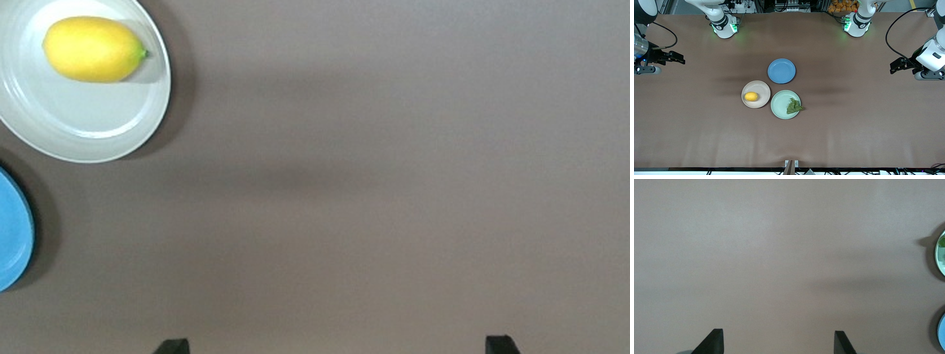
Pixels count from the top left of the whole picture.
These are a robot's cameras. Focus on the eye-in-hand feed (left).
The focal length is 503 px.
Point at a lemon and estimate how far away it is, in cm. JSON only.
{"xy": [92, 48], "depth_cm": 45.8}
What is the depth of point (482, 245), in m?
0.578
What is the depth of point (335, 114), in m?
0.536
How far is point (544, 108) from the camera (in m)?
0.530
